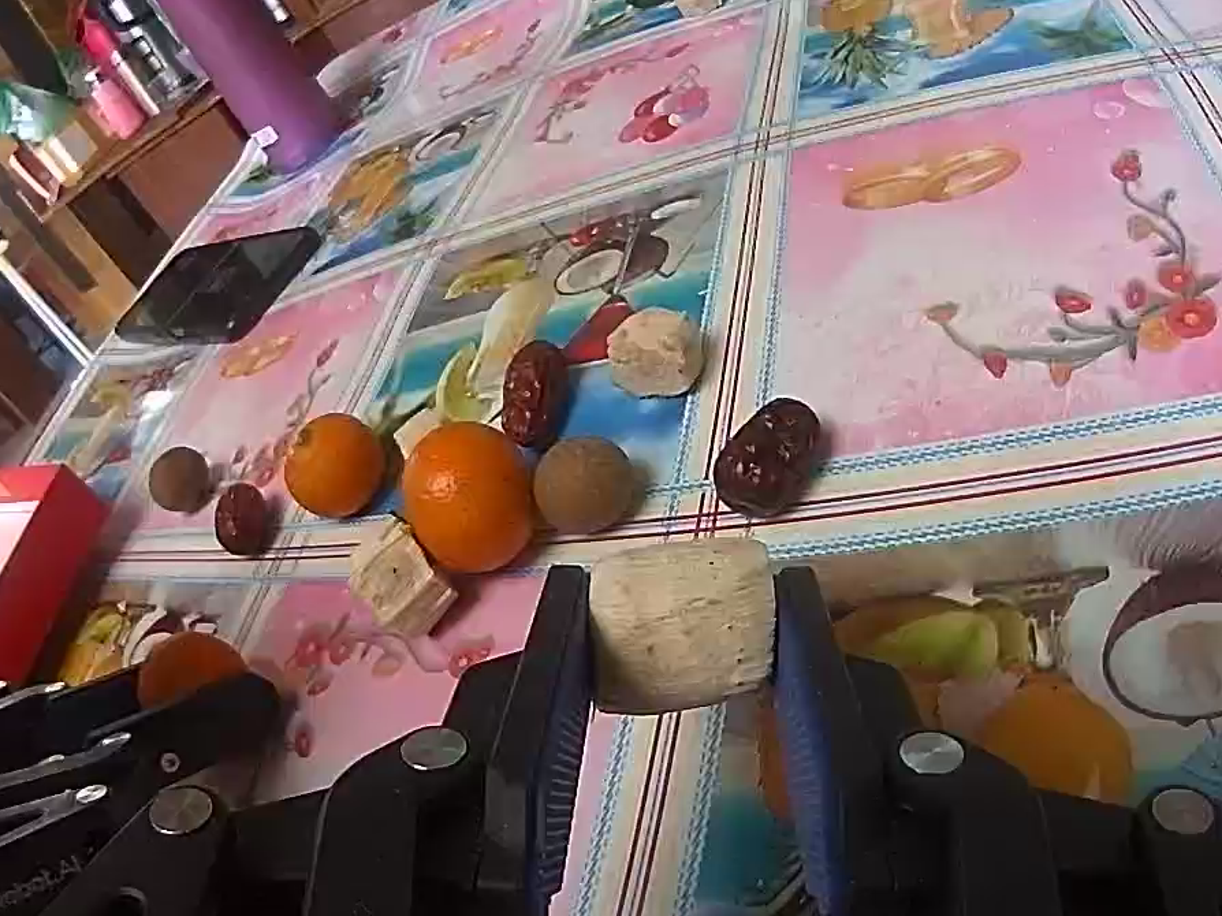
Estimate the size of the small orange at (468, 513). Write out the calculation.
Actual size ≈ 3.4 cm
Opposite edges: (455, 421), (477, 571)
Size in the image = √((477 − 455)² + (571 − 421)²) = 152 px
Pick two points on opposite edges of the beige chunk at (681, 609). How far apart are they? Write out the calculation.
Actual size ≈ 2.3 cm
Opposite edges: (677, 543), (688, 707)
Size in the image = √((688 − 677)² + (707 − 543)²) = 164 px
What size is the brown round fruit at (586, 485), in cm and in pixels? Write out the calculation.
Actual size ≈ 2.4 cm
Opposite edges: (533, 485), (639, 485)
Size in the image = 639 − 533 = 106 px
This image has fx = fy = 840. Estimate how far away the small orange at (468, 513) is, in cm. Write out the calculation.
Depth = focal length × actual size / size in the image = 840 × 3.4 / 152 = 18.8 cm
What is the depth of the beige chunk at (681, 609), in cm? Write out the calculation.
Depth = focal length × actual size / size in the image = 840 × 2.3 / 164 = 11.8 cm
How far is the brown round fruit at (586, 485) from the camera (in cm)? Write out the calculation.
Depth = focal length × actual size / size in the image = 840 × 2.4 / 106 = 19.0 cm
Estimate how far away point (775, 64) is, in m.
0.327
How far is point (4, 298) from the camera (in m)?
2.961
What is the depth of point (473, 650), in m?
0.183
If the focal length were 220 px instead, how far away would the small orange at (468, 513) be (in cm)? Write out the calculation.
Depth = focal length × actual size / size in the image = 220 × 3.4 / 152 = 4.9 cm
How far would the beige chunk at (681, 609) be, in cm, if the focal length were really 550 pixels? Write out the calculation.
Depth = focal length × actual size / size in the image = 550 × 2.3 / 164 = 7.7 cm
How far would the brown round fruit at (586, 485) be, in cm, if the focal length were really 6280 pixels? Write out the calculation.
Depth = focal length × actual size / size in the image = 6280 × 2.4 / 106 = 142.2 cm
